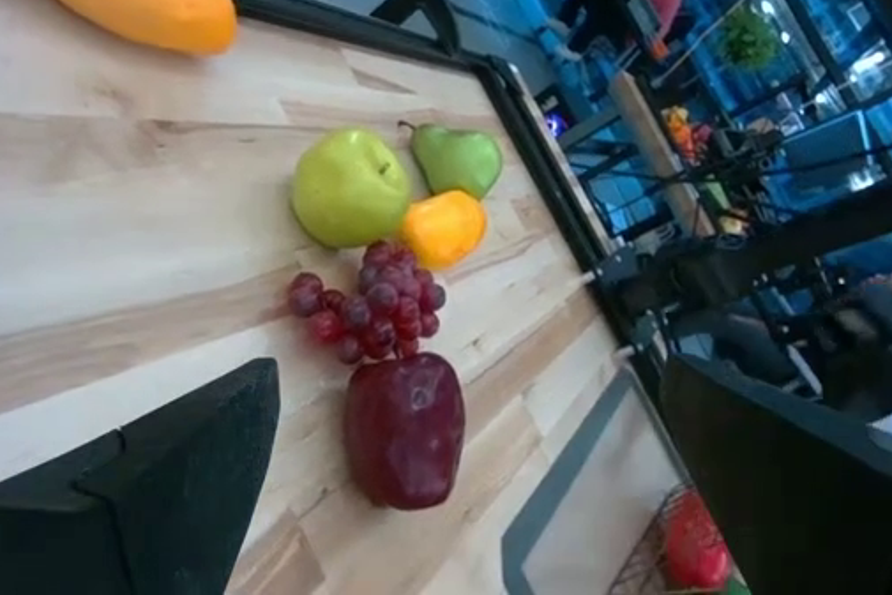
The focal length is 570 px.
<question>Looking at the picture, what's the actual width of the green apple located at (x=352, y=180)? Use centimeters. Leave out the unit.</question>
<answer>7.5</answer>
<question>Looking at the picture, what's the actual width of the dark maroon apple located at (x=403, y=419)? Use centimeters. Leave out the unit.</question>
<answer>6.5</answer>
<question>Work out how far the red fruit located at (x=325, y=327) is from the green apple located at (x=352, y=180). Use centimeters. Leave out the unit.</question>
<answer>9.4</answer>
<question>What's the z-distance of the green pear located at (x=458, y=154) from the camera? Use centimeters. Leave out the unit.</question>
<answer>50.7</answer>
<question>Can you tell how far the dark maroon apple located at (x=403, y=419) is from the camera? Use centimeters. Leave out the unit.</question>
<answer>29.7</answer>
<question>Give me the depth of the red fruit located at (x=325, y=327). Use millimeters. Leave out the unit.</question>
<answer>327</answer>
